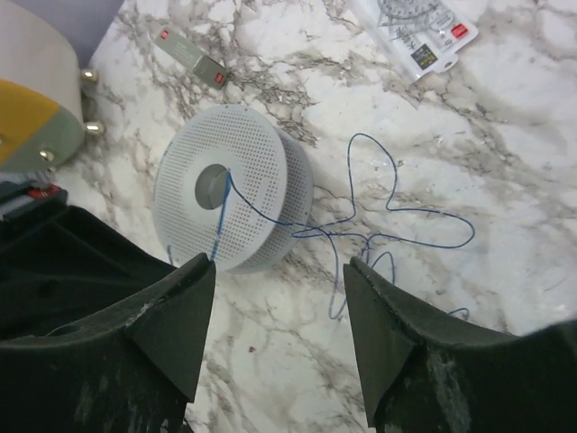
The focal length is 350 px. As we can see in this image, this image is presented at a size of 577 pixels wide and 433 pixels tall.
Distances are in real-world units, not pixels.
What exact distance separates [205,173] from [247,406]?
0.283 m

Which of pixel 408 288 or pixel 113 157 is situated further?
pixel 113 157

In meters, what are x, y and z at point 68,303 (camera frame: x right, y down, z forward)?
(-0.100, 0.038, 0.157)

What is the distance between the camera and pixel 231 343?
444 millimetres

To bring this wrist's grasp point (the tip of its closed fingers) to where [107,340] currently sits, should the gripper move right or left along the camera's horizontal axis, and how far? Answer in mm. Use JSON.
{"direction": "left", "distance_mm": 29}

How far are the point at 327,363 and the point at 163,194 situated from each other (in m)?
0.282

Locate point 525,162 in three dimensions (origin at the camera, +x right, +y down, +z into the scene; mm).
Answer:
(215, -52, 322)

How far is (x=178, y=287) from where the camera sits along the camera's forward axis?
0.107m

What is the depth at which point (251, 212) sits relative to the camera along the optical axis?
1.238ft

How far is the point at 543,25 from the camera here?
0.332m

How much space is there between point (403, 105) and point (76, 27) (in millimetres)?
670

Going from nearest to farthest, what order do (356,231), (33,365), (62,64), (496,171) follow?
(33,365)
(496,171)
(356,231)
(62,64)

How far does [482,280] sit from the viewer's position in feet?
1.063

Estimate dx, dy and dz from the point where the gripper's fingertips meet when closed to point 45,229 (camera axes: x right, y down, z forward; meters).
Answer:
(-0.115, -0.014, 0.022)

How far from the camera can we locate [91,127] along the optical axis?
2.046 ft

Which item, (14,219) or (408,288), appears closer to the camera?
(14,219)

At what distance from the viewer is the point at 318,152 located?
0.427 metres

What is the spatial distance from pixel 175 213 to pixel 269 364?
0.213m

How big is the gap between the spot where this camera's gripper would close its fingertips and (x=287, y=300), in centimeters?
27.7

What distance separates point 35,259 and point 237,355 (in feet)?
1.033

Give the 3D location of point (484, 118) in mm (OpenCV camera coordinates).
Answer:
(190, -99, 344)

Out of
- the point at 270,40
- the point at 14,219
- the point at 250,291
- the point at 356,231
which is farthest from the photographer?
the point at 270,40

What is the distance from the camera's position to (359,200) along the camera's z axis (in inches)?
15.46

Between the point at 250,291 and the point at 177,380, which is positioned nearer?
the point at 177,380

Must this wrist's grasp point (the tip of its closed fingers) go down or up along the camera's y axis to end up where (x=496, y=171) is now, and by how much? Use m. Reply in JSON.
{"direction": "up", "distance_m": 0.064}

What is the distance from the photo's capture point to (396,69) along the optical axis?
1.285 feet

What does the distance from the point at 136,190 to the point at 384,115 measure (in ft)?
1.334
